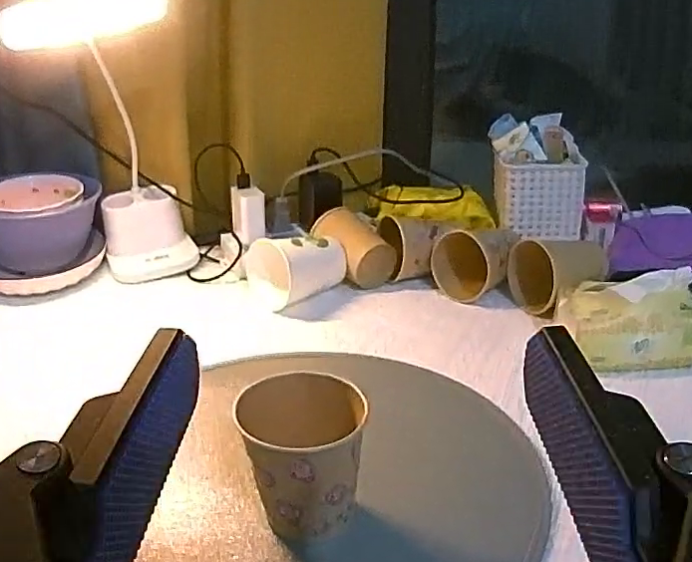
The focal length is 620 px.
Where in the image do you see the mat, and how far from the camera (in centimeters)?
[449,478], 38.6 centimeters

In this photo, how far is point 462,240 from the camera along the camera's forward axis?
24.39 inches

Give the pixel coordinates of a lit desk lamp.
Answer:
(82, 16)

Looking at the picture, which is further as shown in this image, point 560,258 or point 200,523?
point 560,258

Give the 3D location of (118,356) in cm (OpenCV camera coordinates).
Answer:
(-20.1, 7.2, 52.1)

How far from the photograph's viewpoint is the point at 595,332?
0.47 metres

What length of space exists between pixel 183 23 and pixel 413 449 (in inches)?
18.97

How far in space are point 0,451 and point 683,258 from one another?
0.66 meters

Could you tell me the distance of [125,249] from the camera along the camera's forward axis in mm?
674

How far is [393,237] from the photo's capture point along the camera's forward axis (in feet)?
2.14

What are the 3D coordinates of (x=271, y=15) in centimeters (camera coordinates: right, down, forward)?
(-8.2, -28.4, 61.7)

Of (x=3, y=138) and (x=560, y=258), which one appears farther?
(x=3, y=138)

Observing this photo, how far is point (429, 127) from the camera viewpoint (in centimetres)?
76.3

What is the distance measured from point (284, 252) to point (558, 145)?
0.34m

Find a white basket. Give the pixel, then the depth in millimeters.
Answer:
(538, 185), 656 millimeters

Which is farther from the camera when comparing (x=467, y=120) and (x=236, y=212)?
(x=467, y=120)

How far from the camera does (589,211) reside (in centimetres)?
68.4

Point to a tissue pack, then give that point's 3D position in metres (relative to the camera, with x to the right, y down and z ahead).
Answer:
[638, 314], at (0.237, 0.034, 0.462)

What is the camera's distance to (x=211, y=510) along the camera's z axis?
361mm

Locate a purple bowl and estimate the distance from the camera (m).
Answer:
[30,225], 0.572 m

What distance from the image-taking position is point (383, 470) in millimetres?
397

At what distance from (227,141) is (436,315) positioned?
12.44 inches
